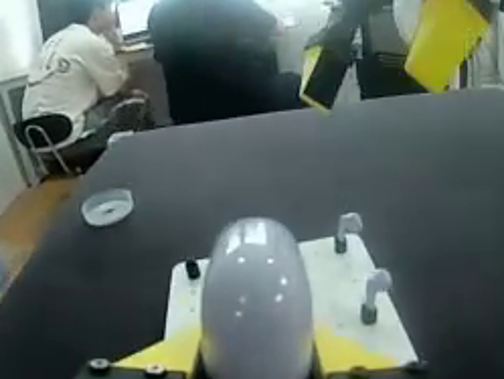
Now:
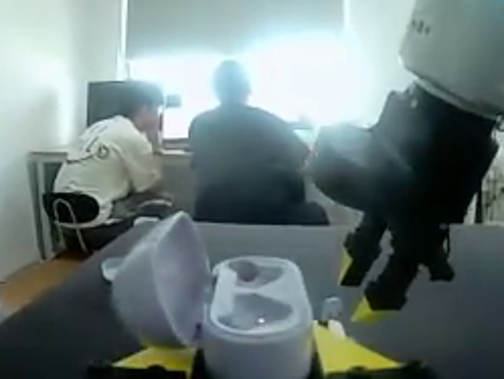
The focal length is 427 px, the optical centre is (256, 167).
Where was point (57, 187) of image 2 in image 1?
[26, 113]
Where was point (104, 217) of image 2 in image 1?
[78, 132]
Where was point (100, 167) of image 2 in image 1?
[64, 82]
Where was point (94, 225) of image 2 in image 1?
[70, 143]
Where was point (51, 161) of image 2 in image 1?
[15, 87]
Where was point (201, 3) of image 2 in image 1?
out of view
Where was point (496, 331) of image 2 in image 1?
out of view
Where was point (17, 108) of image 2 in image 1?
out of view
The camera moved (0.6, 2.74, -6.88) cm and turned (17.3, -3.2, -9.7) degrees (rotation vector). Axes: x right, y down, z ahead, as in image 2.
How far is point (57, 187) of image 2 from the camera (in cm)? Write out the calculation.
Match in image 1: (26, 113)
Lens distortion: too large to triangulate
Estimated depth ≈ 176.1 cm
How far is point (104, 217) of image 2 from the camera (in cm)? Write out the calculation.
Match in image 1: (78, 132)
Lens distortion: too large to triangulate
Estimated depth ≈ 172.7 cm
